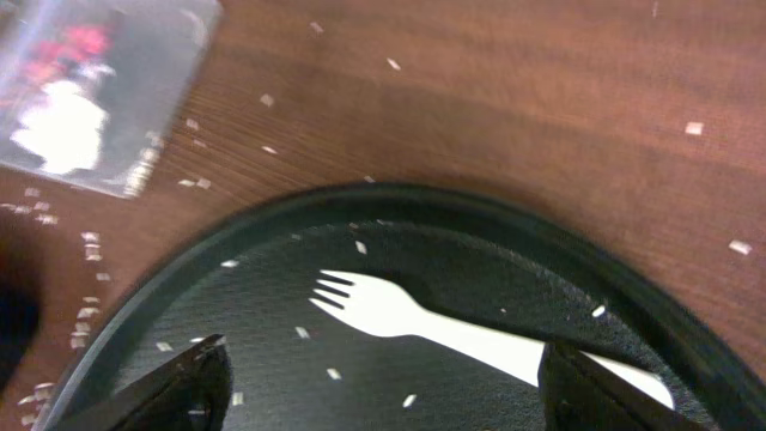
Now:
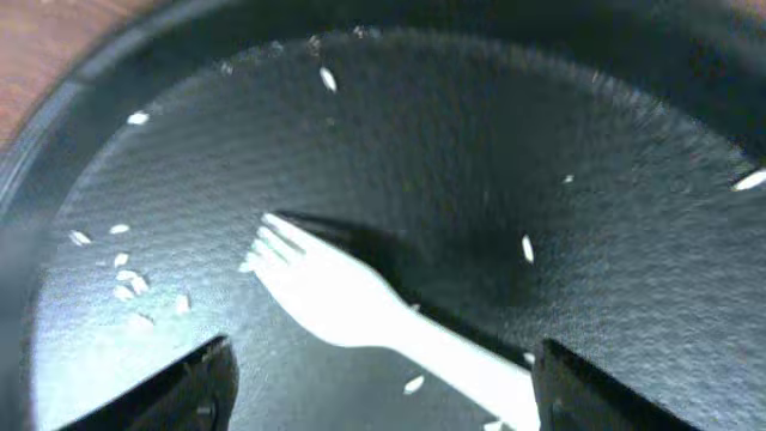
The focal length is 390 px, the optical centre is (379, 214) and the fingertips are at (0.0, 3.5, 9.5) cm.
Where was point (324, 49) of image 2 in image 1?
[359, 229]
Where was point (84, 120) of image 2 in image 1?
[203, 262]
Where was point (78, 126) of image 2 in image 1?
[199, 264]
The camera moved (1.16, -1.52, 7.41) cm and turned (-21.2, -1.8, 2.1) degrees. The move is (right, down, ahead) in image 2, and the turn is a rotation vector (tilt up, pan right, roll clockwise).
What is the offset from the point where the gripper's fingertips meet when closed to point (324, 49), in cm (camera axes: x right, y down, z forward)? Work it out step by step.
In image 1: (359, 229)
Lens distortion: small
With the camera's turn undone = (359, 229) rotated by (21.2, 1.8, -2.1) degrees = (368, 80)
Disparity in x = 368 - 324 = 44 px
Pixels from centre = 368 - 379 = -11 px
Depth = (focal length × move right - pixels from centre × move ahead) / disparity = (390 × 1.16 - (-11) × 7.41) / 44 = (452.4 - (-81.51)) / 44 = 533.91 / 44 = 12.1 cm
Right of the camera = (x - centre x) × depth / focal length = (324 - 379) × 12.1 / 390 = -1.7 cm
Down from the camera = (y - centre y) × depth / focal length = (49 - 214) × 12.1 / 390 = -5.1 cm
Offset = (right, down, depth) - fingertips = (-1.7, -5.1, 12.1) - (0.0, 3.5, 9.5) = (-1.7, -8.6, 2.6) cm
Between the fingers? no
